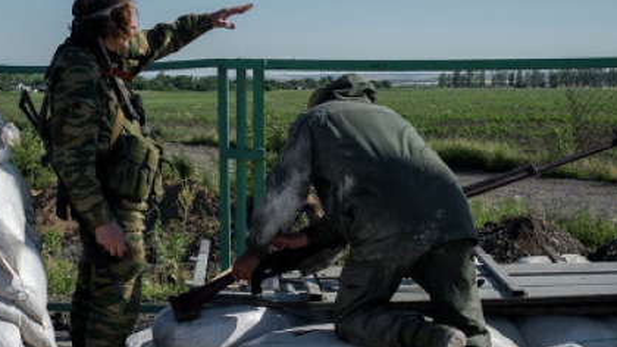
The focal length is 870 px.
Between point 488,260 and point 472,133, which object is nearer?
point 488,260

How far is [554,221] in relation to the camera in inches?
286

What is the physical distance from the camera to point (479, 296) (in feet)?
12.7

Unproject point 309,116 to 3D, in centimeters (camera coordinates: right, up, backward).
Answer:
(0, 24, -361)

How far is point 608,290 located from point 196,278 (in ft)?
6.49

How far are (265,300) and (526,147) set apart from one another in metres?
4.31

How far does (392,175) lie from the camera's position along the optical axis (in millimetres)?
3447

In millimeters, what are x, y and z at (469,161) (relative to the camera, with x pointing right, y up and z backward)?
(2087, 165, -11461)

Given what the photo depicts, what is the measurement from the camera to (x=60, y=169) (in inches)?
136

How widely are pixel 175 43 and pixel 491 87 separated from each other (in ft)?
6.68

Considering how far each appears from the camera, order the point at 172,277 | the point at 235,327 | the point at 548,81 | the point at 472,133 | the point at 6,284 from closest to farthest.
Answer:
the point at 6,284 → the point at 235,327 → the point at 548,81 → the point at 172,277 → the point at 472,133

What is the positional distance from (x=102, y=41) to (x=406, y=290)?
179 centimetres

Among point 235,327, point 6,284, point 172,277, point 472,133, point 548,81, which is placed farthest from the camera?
point 472,133

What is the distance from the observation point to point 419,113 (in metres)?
9.40

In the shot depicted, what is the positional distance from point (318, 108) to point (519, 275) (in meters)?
1.52

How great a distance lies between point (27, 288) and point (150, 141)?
2.75ft

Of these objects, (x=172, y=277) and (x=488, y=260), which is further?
(x=172, y=277)

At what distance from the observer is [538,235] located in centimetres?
637

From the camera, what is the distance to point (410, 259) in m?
3.45

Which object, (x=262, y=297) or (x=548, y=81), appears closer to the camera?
(x=262, y=297)

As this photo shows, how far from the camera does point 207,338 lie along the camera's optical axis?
12.5 feet

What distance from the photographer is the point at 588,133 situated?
578cm

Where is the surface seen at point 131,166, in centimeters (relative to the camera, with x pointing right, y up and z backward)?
(-74, 3, -358)
